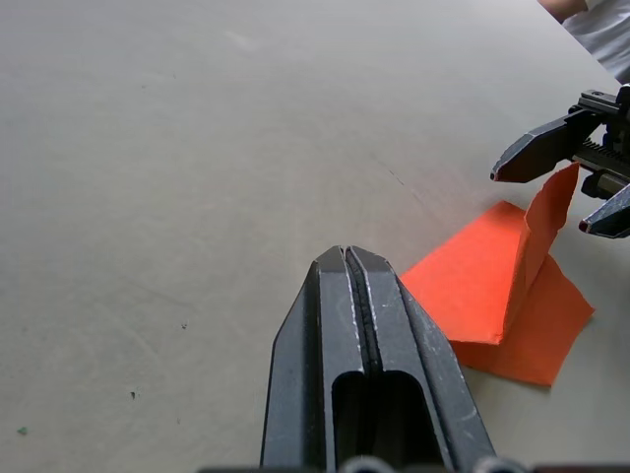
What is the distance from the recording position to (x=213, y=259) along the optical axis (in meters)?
0.124

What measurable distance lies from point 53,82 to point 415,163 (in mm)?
164

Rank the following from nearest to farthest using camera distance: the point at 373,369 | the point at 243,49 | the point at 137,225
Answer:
the point at 373,369
the point at 137,225
the point at 243,49

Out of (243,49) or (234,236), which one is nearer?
(234,236)

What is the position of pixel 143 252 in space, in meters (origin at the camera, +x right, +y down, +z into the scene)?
(-0.050, 0.005, 0.114)

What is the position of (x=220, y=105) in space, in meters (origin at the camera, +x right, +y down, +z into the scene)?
(-0.039, -0.054, 0.163)

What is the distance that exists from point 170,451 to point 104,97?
0.118 metres

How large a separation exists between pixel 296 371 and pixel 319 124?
14.8cm

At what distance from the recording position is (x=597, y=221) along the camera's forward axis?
0.567ft

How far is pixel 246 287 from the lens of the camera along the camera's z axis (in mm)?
124

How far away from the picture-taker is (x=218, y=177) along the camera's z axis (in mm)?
142

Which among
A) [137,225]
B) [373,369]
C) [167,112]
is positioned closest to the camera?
[373,369]

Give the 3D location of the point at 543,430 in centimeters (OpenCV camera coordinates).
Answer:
(8.8, 7.5, 14.7)

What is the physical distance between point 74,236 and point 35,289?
0.056ft

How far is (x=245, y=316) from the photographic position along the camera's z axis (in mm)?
118

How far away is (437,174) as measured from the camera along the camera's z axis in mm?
212

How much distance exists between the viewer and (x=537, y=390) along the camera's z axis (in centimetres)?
15.7

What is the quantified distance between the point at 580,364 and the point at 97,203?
8.19 inches

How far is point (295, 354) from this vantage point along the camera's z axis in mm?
63

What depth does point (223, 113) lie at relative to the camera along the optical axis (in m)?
0.161

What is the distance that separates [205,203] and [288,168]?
4.3 centimetres

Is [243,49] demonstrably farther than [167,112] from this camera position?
Yes
